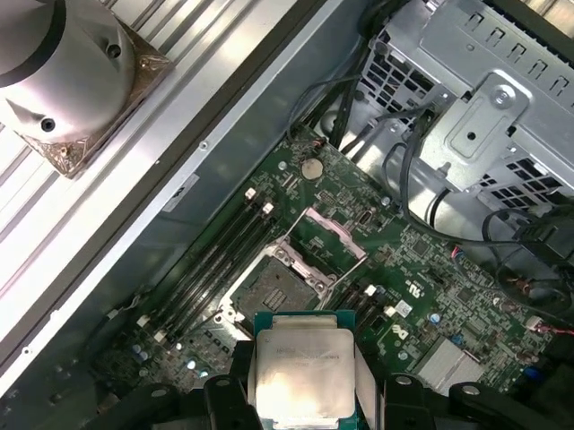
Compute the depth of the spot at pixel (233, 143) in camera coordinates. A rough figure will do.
The depth is 230 mm.

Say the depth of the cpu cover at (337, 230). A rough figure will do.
I'd estimate 325 mm.

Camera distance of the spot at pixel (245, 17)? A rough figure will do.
I'd say 369 mm.

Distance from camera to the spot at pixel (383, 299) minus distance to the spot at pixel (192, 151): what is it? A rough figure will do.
About 121 mm further away.

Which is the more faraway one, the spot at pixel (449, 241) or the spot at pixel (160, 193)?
The spot at pixel (449, 241), it's more distant.

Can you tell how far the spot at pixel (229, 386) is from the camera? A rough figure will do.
It's about 106 mm away.

